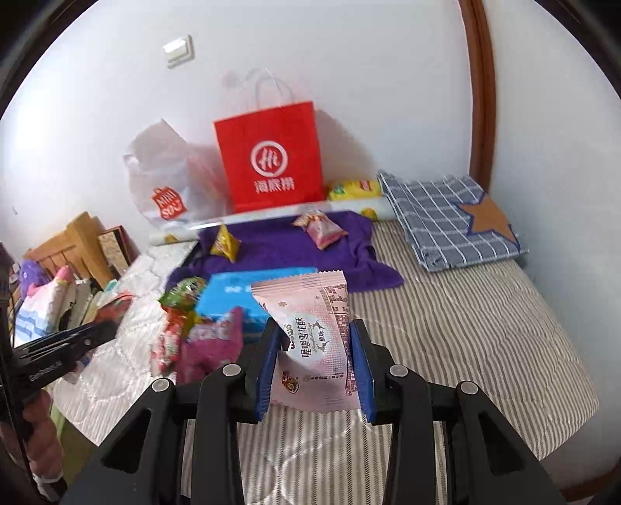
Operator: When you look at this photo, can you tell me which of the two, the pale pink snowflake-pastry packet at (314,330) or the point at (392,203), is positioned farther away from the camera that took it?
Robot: Seen from the camera, of the pale pink snowflake-pastry packet at (314,330) and the point at (392,203) the further one is the point at (392,203).
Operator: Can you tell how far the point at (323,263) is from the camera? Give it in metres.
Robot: The point at (323,263) has a depth from the camera of 0.406 metres.
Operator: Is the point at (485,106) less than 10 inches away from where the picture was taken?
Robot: no
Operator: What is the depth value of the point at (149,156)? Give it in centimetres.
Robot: From the lens, the point at (149,156) is about 41.1 centimetres away.
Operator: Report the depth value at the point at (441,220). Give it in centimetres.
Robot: The camera is separated from the point at (441,220) by 43.2 centimetres.
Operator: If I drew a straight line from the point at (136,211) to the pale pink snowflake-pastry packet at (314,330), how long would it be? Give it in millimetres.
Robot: A string stretched from the point at (136,211) to the pale pink snowflake-pastry packet at (314,330) would measure 912 millimetres.
